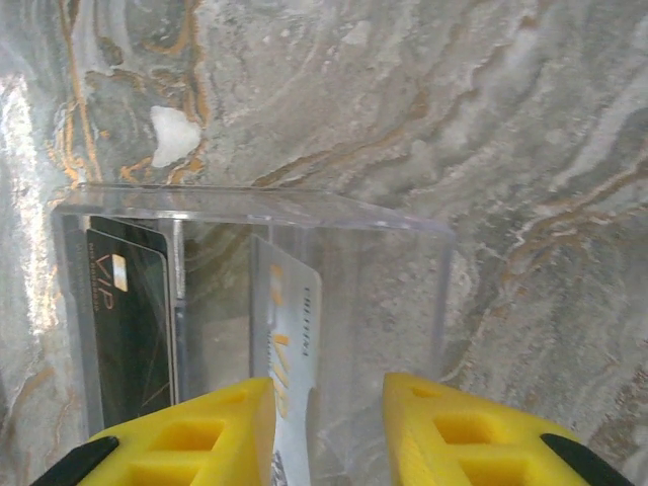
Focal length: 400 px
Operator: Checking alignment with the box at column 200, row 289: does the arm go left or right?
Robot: left
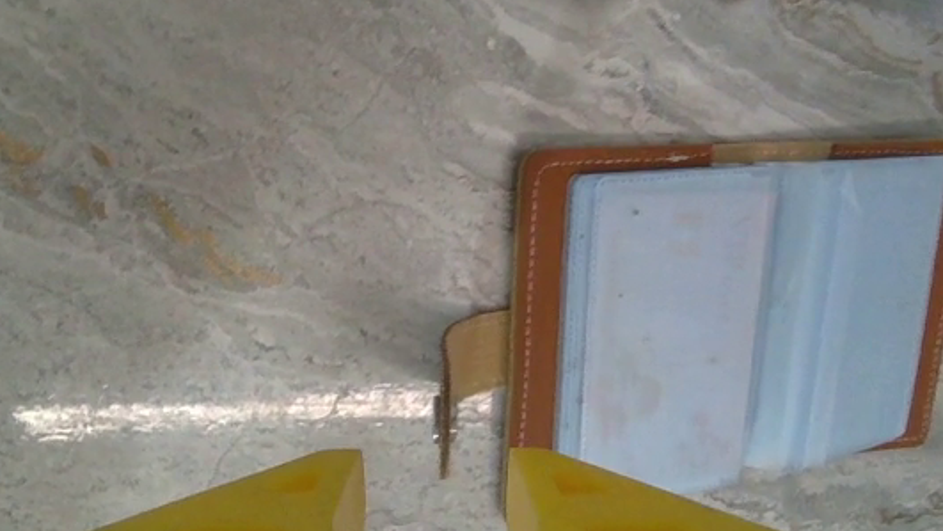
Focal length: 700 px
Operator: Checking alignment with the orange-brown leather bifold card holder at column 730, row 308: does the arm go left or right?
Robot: right
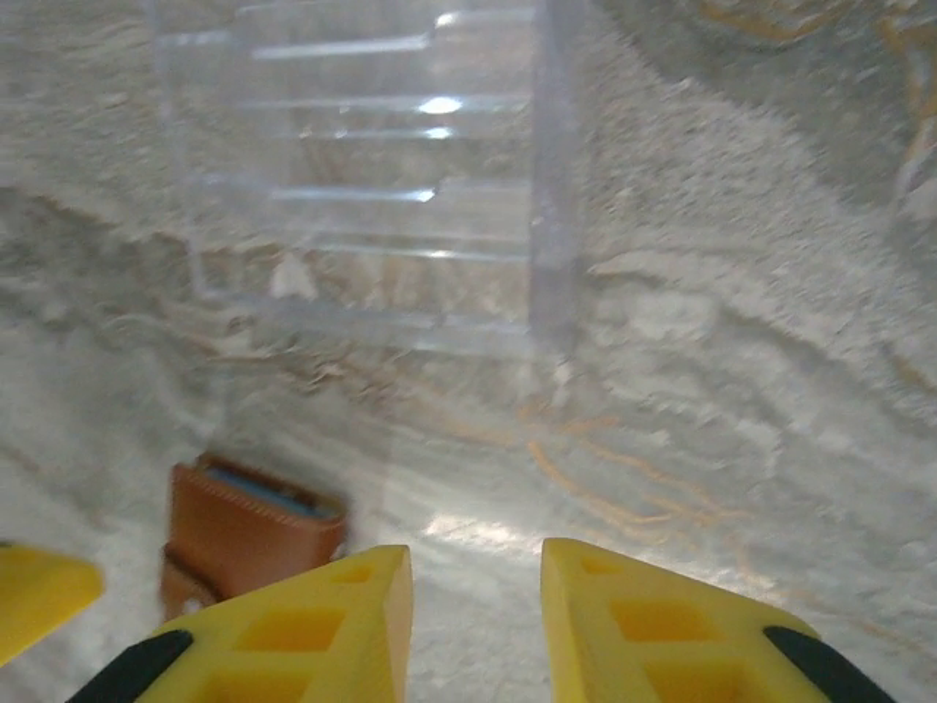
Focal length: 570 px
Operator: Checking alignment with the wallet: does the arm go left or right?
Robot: left
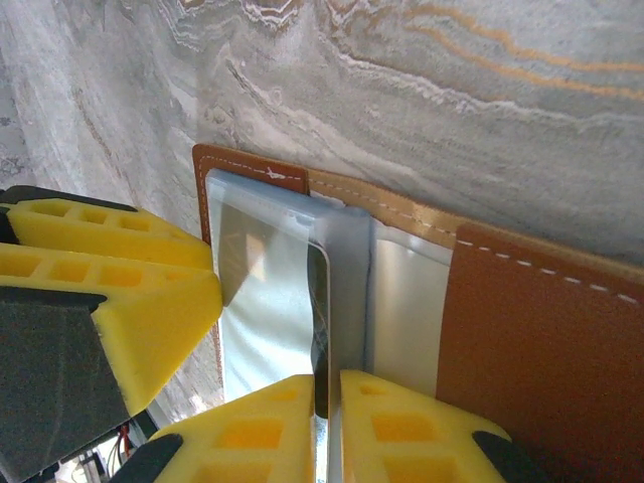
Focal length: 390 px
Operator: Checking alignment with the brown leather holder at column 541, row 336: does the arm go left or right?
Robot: right
